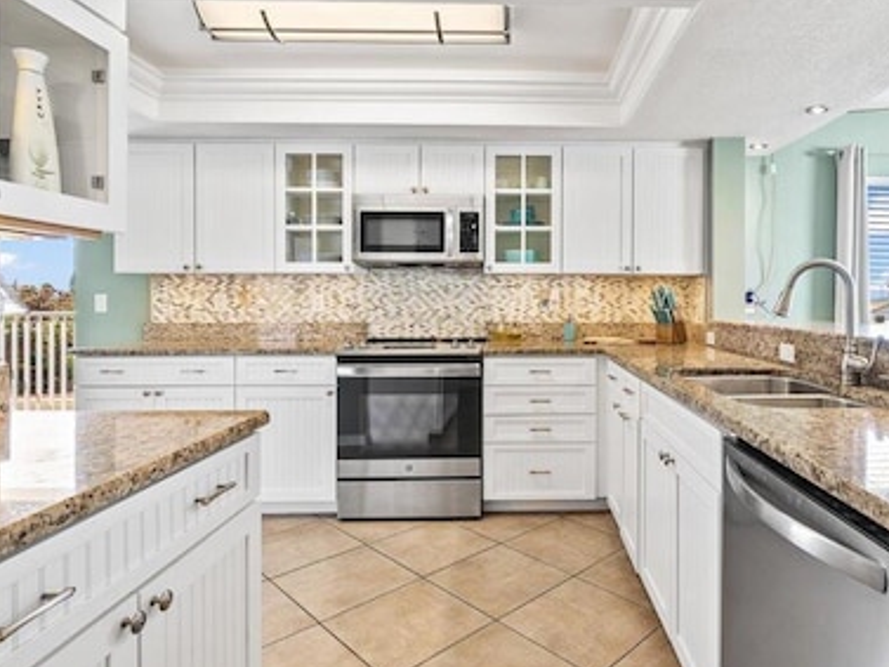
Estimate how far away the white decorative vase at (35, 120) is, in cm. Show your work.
Edge pixels: (28, 47), (36, 187)
True size ≈ 29.4 cm
Apparent size = √((36 − 28)² + (187 − 47)²) = 140 px
Focal length ≈ 580 px
Distance = focal length × true size / apparent size = 580 × 29.4 / 140 = 121.8 cm
